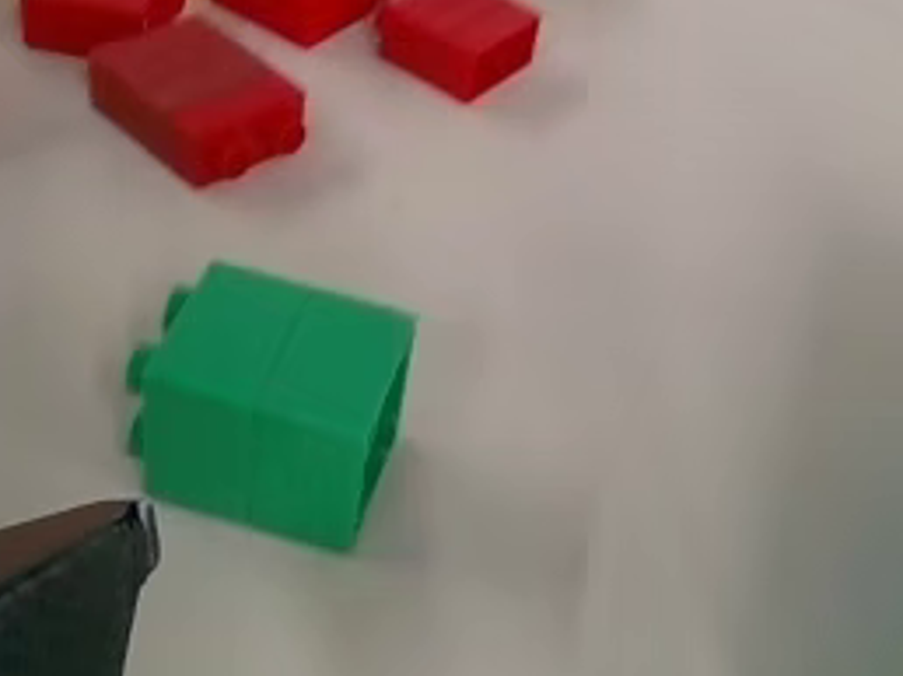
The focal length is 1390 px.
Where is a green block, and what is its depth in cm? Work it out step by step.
Location: (274, 380)
Opposite edges: (230, 516), (297, 284)
Span in pixels = √((297 − 230)² + (516 − 284)²) = 241 px
Real span ≈ 4.2 cm
Depth = focal length × real span / span in pixels = 1390 × 4.2 / 241 = 24.2 cm
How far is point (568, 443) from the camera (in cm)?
27.1
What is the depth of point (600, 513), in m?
0.26
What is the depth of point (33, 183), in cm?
29.1
